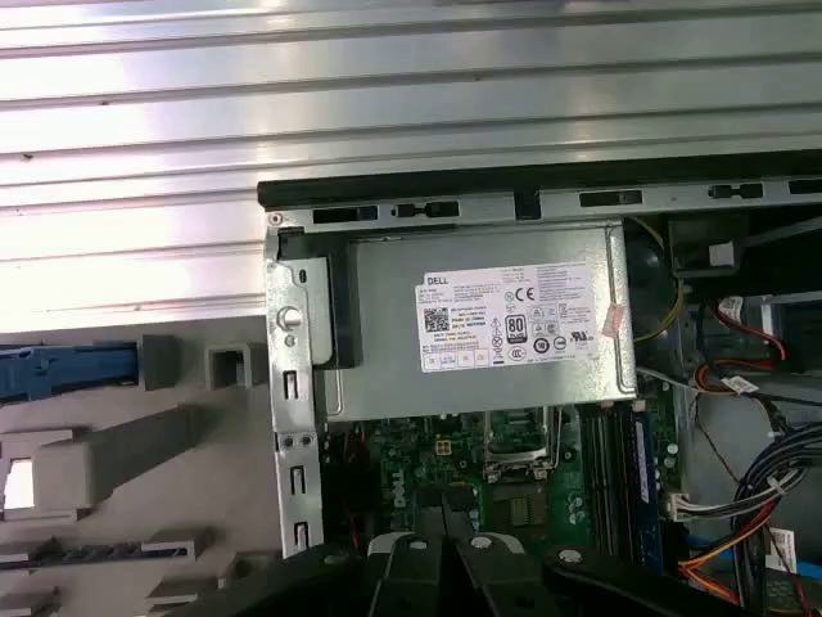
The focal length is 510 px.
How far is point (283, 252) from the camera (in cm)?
20.8
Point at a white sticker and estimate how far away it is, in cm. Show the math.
Pixel: (511, 315)
Endpoints: (417, 323), (594, 309)
Apparent size = sqrt((594 - 417)^2 + (323 - 309)^2) = 178 px
Actual size: about 7.7 cm
Depth = focal length * actual size / apparent size = 510 * 7.7 / 178 = 22.1 cm
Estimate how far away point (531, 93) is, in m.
0.389
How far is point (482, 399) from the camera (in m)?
0.219
